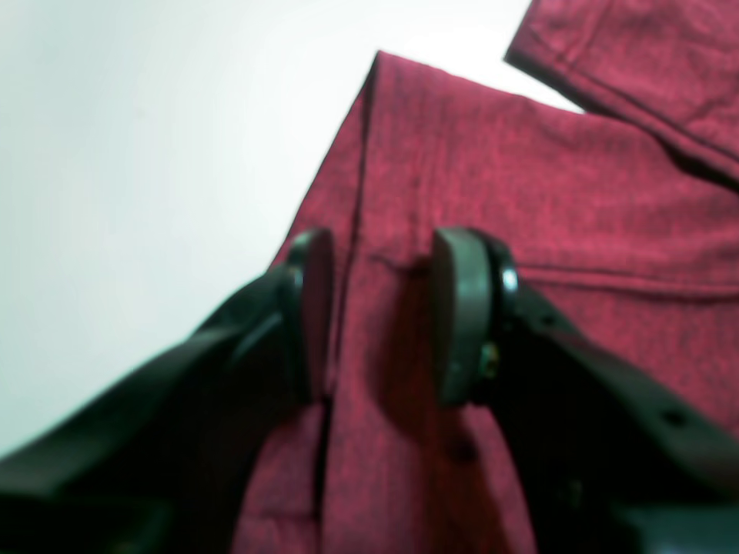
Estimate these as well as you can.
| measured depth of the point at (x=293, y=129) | 13.7 cm. |
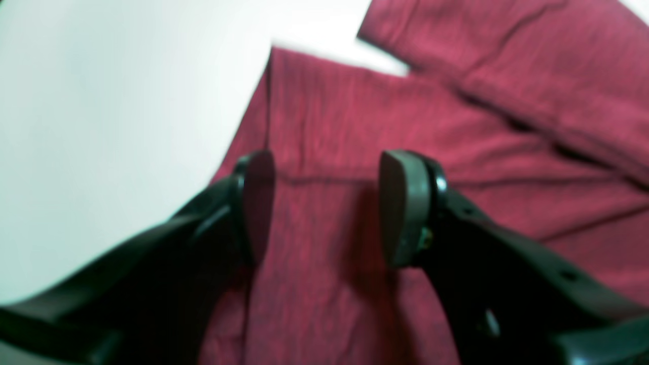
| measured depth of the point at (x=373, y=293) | 12.3 cm. |
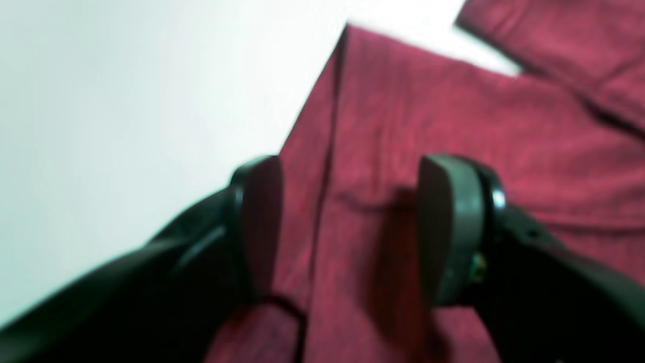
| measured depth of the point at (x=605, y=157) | 12.6 cm. |
